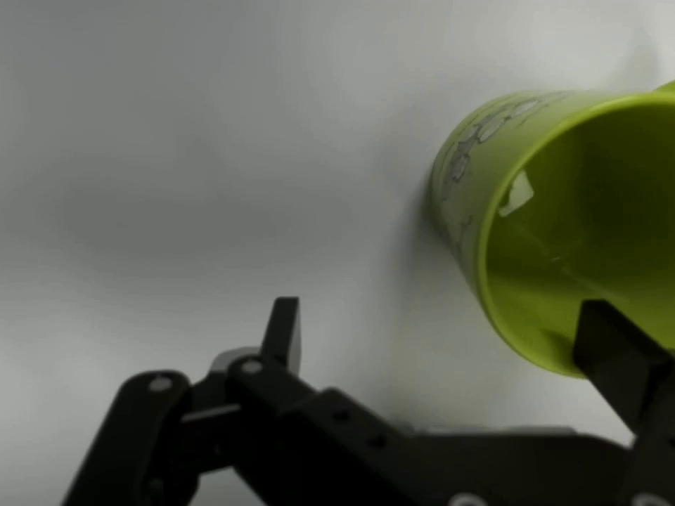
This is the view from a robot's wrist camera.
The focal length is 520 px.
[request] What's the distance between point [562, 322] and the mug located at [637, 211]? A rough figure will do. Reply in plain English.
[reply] As the crow flies, point [562, 322] to the mug located at [637, 211] is 54 mm.
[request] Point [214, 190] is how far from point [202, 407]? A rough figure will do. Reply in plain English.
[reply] The actual distance between point [202, 407] and point [214, 190] is close to 143 mm.
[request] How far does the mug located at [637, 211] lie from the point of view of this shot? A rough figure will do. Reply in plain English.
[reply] The distance between the camera and the mug located at [637, 211] comes out to 198 mm.
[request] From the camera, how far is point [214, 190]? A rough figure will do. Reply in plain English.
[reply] By my estimate, point [214, 190] is 238 mm from the camera.
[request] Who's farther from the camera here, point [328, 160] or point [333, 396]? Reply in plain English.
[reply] Comparing point [328, 160] with point [333, 396], the object at greater depth is point [328, 160].
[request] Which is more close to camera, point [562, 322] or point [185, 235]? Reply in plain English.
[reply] When point [562, 322] and point [185, 235] are compared by distance to the camera, the closer is point [562, 322].
